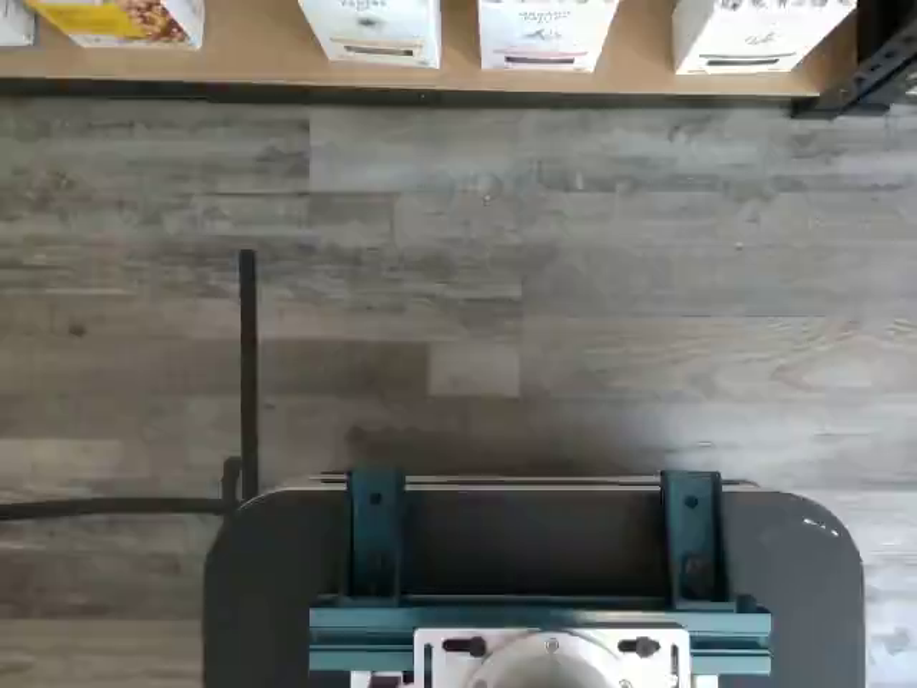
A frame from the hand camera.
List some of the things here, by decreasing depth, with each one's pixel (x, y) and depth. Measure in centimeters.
- wooden shelf: [267, 42]; 92.5 cm
- white cardboard box: [539, 35]; 81.1 cm
- white cardboard box: [709, 36]; 80.7 cm

